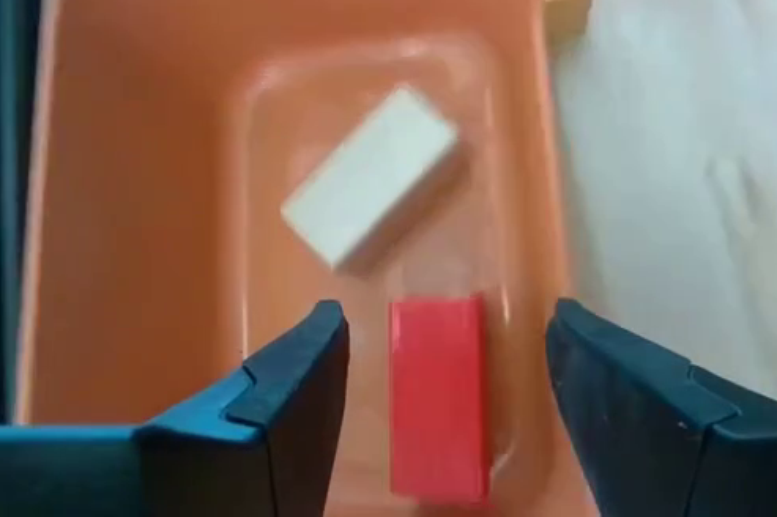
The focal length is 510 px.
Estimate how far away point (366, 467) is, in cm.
18.7
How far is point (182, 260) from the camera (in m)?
0.192
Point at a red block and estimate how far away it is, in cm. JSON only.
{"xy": [437, 338], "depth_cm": 16.1}
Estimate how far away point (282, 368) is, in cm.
7.4
